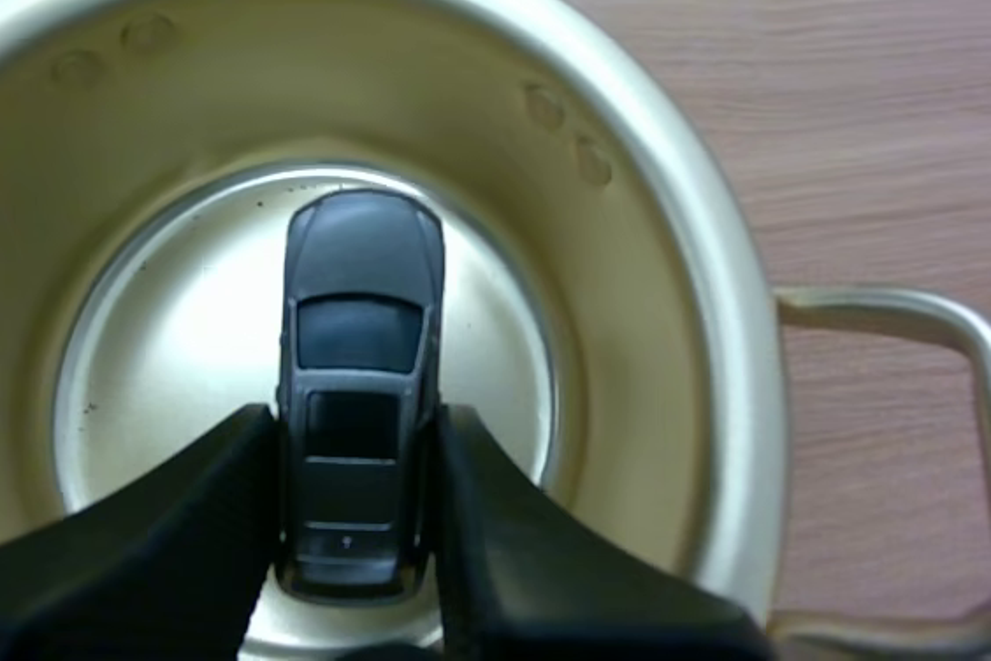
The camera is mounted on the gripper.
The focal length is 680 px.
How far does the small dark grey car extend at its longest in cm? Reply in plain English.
Somewhere around 6.6 cm.
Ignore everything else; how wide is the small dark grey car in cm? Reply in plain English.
Roughly 2.5 cm.
